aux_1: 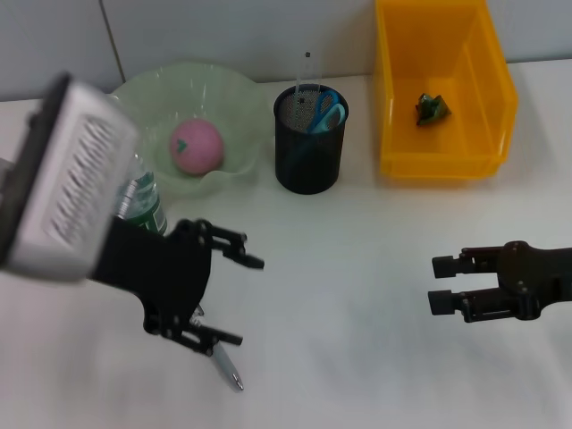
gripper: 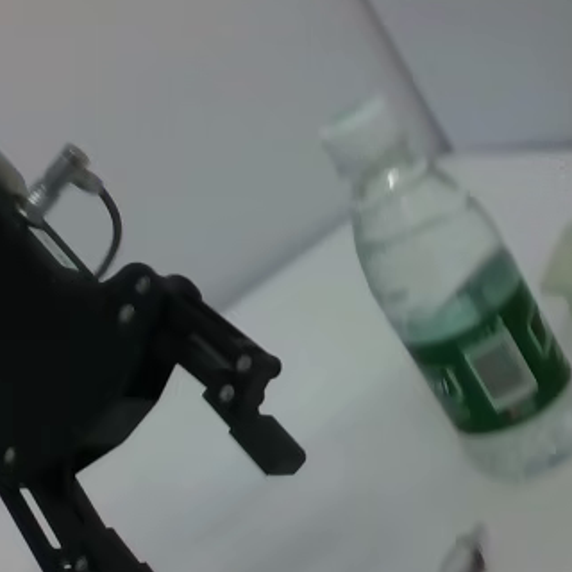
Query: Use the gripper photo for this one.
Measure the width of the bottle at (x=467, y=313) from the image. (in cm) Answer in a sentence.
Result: The bottle at (x=467, y=313) is approximately 5.8 cm in width.
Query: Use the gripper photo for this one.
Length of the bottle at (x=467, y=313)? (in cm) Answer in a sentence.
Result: The longest side of the bottle at (x=467, y=313) is approximately 17.6 cm.
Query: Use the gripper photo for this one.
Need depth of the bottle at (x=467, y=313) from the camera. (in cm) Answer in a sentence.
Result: The bottle at (x=467, y=313) is at a depth of 44.2 cm.
